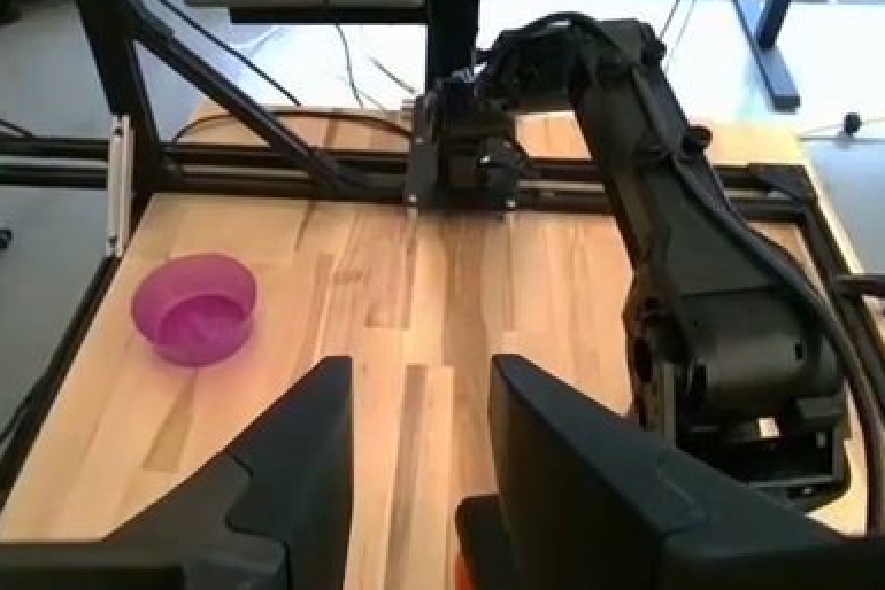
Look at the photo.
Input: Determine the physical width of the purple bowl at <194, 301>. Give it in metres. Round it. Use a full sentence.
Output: The width across the purple bowl at <194, 301> works out to 0.12 metres.
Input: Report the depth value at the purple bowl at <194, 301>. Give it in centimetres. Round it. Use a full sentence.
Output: From the viewpoint of this photo, the purple bowl at <194, 301> is 76 centimetres away.
